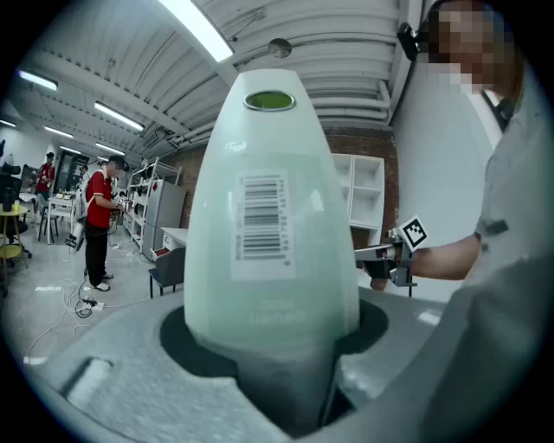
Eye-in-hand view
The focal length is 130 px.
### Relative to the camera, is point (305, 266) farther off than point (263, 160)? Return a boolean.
false

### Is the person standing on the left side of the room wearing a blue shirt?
No, that person is wearing a red shirt.

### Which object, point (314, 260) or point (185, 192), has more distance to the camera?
point (185, 192)

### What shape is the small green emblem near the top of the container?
The emblem is an oval.

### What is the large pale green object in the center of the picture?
A plastic bottle

